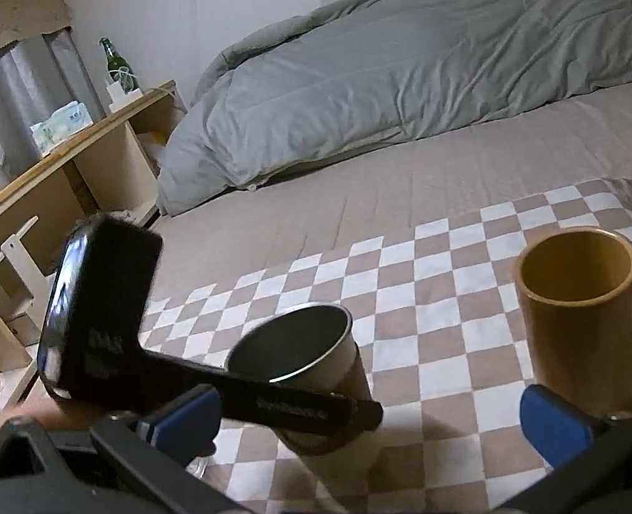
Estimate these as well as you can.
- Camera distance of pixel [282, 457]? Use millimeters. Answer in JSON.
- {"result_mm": 345}
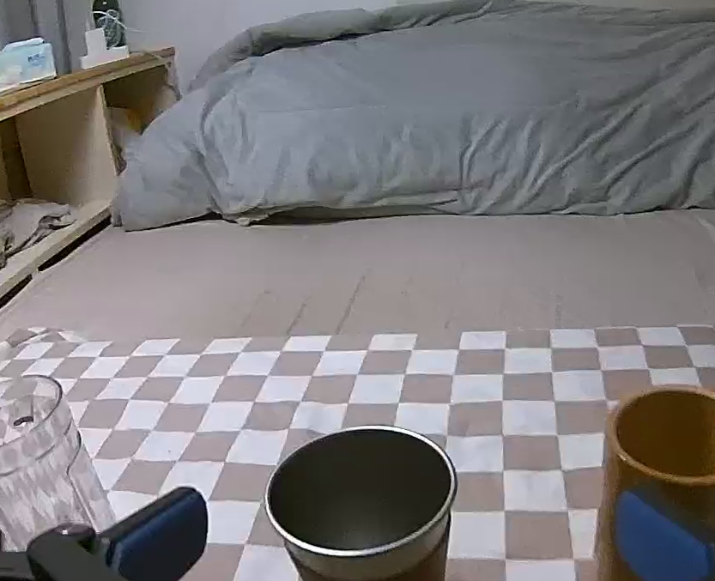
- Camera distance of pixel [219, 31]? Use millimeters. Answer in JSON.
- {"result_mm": 1455}
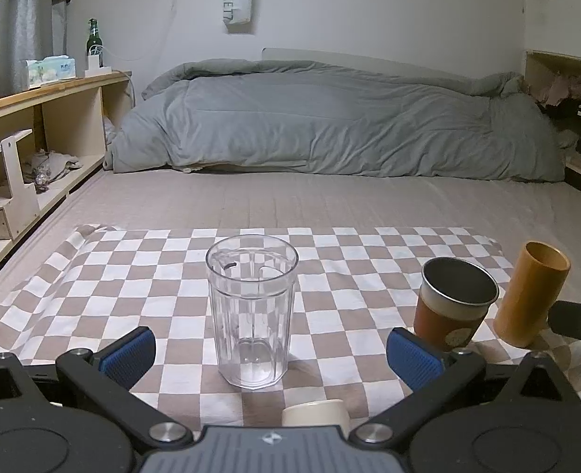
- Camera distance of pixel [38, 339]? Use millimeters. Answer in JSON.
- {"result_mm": 327}
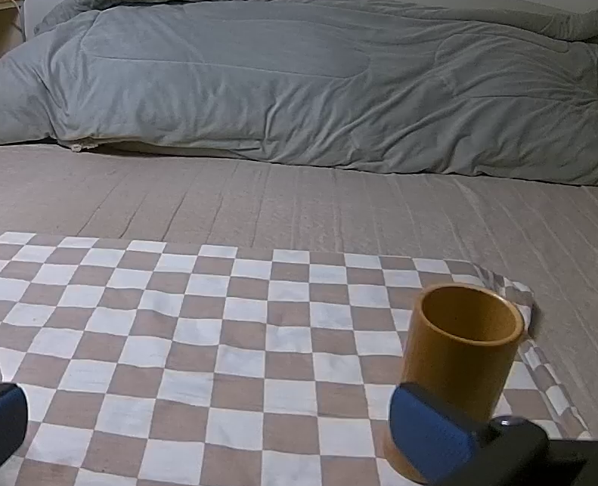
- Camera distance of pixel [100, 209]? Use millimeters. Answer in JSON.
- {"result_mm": 897}
